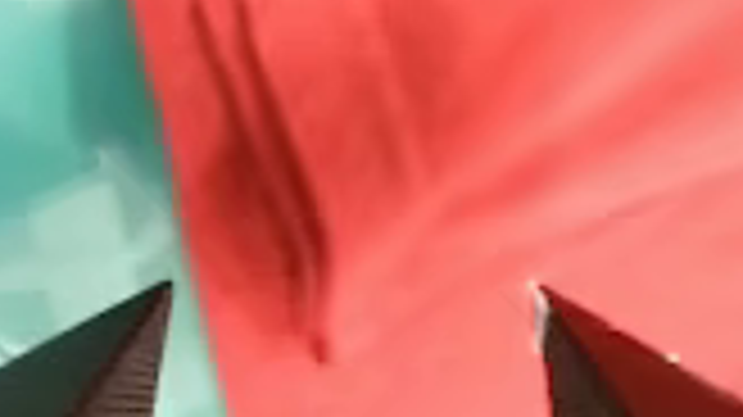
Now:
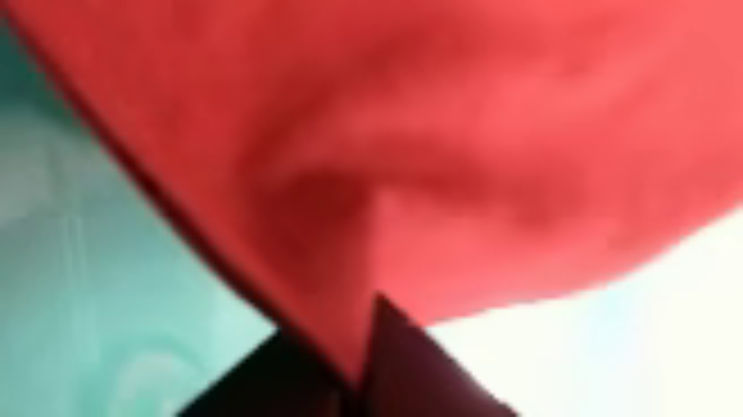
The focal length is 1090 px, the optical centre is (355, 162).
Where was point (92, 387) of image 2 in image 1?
out of view
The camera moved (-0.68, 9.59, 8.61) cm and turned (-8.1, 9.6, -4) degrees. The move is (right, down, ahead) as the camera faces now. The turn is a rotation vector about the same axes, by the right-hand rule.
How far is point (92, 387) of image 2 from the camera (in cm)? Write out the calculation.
In image 1: out of view, so can't triangulate
Depth ≈ 23.5 cm
